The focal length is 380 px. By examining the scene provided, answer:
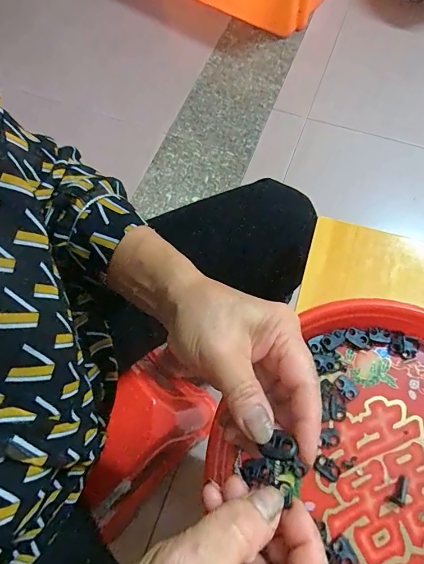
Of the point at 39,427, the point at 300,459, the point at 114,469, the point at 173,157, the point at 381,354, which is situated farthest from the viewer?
the point at 173,157

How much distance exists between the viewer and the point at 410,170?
1.144m

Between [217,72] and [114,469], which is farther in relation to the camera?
[217,72]

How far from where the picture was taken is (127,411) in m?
0.512

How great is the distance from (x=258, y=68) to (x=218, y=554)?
1.181m

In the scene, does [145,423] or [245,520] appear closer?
[245,520]

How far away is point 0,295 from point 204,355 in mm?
115

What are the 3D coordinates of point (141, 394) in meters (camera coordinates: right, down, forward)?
(-0.090, 0.142, 0.528)

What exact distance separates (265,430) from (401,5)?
5.378 feet

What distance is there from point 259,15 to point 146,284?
3.878 ft

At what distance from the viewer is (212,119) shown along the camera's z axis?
102.9 cm

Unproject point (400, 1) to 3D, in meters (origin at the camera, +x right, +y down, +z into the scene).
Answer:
(0.690, -1.032, 1.218)

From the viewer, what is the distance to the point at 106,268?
1.000ft

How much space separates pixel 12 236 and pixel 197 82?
1.008 metres

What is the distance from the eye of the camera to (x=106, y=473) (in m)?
0.484

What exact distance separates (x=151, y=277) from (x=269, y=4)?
1144mm

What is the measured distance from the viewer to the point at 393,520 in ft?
0.897

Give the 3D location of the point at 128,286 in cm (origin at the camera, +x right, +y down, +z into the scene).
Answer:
(-6.3, 0.0, 29.5)

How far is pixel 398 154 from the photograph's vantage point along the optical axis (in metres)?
1.105

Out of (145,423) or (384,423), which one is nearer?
(384,423)

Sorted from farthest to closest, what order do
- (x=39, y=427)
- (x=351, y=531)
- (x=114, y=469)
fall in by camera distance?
(x=114, y=469) > (x=351, y=531) > (x=39, y=427)

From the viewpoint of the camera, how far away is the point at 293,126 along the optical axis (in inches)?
47.67

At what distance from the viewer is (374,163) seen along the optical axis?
1197 mm
